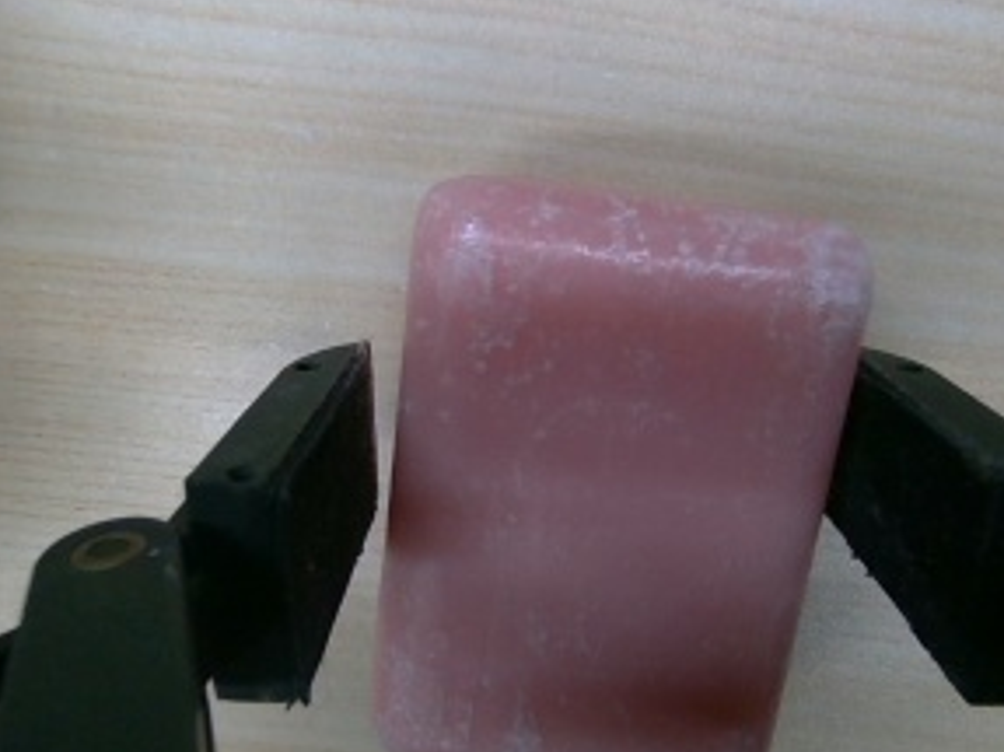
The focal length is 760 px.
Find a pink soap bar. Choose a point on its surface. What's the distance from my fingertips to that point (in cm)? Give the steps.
Where the fingertips would meet: at (590, 393), depth: about 11.2 cm
Pink soap bar: at (631, 351), depth: about 7.2 cm
Forward = object depth - fingertip depth = 7.2 - 11.2 = -4.0 cm
Right of the fingertips: about 0.1 cm
Down from the fingertips: about -0.6 cm
Distance = sqrt(forward^2 + right^2 + down^2) = sqrt((-4.0)^2 + 0.1^2 + (-0.6)^2) = 4.0 cm
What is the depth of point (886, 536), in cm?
8.0
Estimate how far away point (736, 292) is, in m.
0.07
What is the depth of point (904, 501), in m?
0.08
